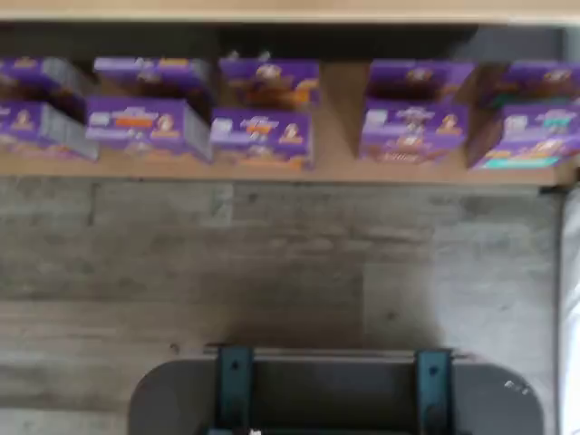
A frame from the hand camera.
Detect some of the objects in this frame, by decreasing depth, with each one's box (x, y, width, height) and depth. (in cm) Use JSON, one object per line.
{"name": "wooden shelf", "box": [0, 64, 574, 122], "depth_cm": 95.1}
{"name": "purple box", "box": [219, 59, 101, 50], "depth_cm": 84.0}
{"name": "purple box", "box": [0, 57, 96, 64], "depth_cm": 82.4}
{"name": "purple box", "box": [478, 62, 102, 43], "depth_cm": 81.1}
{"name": "purple box", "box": [367, 60, 107, 42], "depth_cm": 79.5}
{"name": "purple box", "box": [0, 102, 99, 58], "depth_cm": 77.1}
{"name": "purple box", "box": [86, 97, 126, 64], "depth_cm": 75.9}
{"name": "purple box", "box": [210, 109, 104, 60], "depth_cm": 75.2}
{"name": "purple box", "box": [359, 99, 110, 64], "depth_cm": 73.7}
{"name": "purple box", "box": [468, 104, 112, 65], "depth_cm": 73.1}

